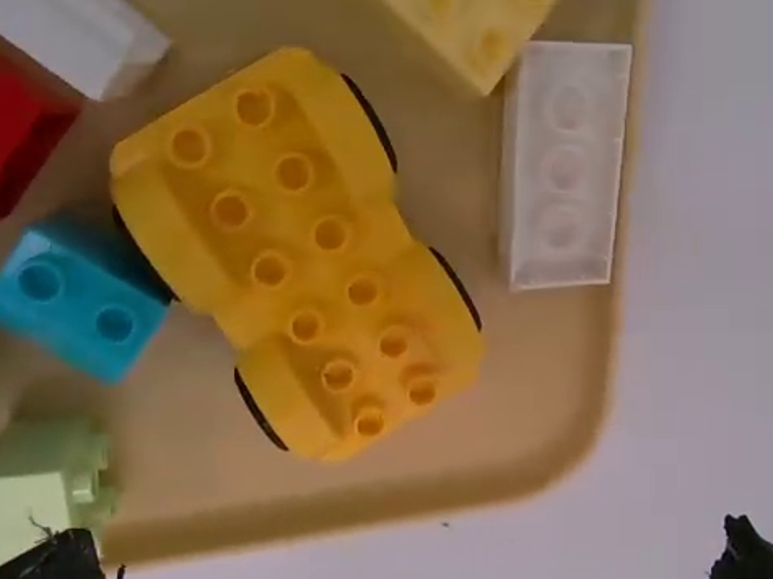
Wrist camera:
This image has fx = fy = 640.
Comparing the white brick located at (565, 165) with the wooden tray, the nearer to the camera is the white brick.
The estimated depth of the pale green block from the camera is 14.1 cm.
Side to side, the width of the white brick located at (565, 165) is about 3.4 cm.
The depth of the pale yellow brick located at (454, 5) is 14.4 cm.
